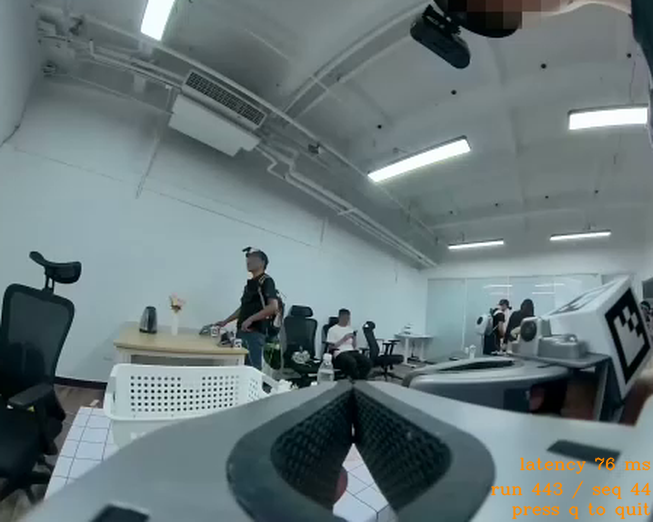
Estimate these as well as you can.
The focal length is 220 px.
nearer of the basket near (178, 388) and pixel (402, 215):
The basket near (178, 388)
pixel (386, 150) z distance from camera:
3.30 m
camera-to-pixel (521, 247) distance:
4.29 m
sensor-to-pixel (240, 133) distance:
2.22 m
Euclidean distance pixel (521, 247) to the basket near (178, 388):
6.52 m
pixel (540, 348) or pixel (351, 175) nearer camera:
Pixel (540, 348)
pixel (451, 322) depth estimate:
5.04 m
